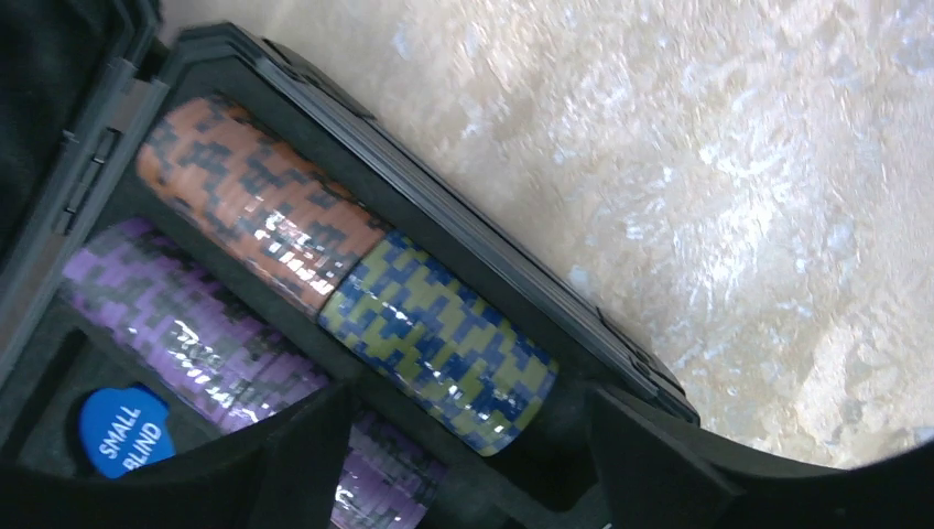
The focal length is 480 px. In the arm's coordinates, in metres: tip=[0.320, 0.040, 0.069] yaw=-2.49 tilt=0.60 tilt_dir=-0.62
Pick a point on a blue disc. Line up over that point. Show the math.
Blue disc: pixel (121, 430)
Going straight down, the gripper lands at: (468, 388)
Gap right in the image ≈ -0.152 m
Gap up in the image ≈ -0.040 m
Image right, in the arm's axes = (cos(yaw), sin(yaw)) = (cos(-2.49), sin(-2.49)) = (-0.795, -0.606)
Image up, in the arm's axes = (-sin(yaw), cos(yaw)) = (0.606, -0.795)
Move = gap right · image right + gap up · image up = -0.152 · (-0.795, -0.606) + (-0.040) · (0.606, -0.795) = (0.097, 0.124) m
Goal = tip + move = (0.320, 0.040) + (0.097, 0.124) = (0.417, 0.164) m
Distance to move = √(0.097² + 0.124²) = 0.157 m
Already lined up (within 0.02 m)? 0.157 ≥ 0.02, so no
